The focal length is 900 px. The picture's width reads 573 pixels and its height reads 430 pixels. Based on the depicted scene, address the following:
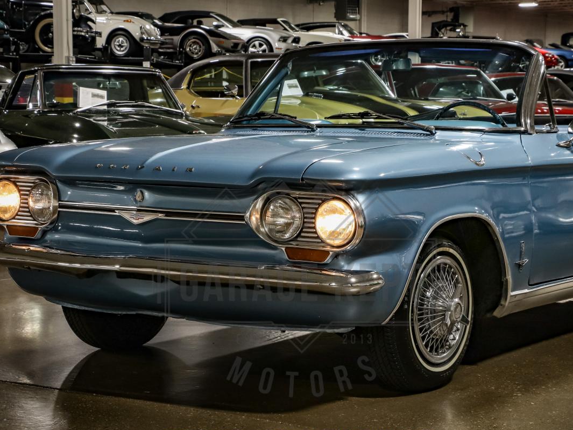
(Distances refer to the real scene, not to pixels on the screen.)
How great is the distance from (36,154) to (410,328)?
167 cm

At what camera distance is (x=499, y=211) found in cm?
367

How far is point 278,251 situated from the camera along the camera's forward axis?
3141mm

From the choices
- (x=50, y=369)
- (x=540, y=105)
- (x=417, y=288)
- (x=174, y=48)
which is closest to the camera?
(x=417, y=288)

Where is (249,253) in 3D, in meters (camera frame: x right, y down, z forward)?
(-0.13, 0.14, 3.18)

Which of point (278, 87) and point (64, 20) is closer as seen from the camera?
point (278, 87)

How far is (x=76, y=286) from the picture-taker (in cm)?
351

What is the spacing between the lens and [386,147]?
3.40 m

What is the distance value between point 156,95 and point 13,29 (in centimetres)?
1002

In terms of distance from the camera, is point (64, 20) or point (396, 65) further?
point (64, 20)

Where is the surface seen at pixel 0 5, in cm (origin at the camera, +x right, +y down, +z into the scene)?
(-558, -409, 1776)

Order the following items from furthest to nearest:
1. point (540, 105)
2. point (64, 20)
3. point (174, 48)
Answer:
point (174, 48)
point (64, 20)
point (540, 105)

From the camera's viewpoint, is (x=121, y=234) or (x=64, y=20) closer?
(x=121, y=234)

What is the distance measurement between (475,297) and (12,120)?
19.2 feet

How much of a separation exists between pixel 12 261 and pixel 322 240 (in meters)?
1.31

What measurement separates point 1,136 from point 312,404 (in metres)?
5.40

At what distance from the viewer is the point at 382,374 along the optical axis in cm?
345

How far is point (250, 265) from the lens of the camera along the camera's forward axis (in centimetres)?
316

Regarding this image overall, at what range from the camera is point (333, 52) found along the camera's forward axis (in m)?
4.59

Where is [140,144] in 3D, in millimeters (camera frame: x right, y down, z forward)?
(-613, -296, 3810)

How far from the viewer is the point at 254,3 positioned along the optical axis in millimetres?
30460

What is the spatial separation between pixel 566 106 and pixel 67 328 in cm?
824

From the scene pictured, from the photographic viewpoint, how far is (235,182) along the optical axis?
10.4 ft
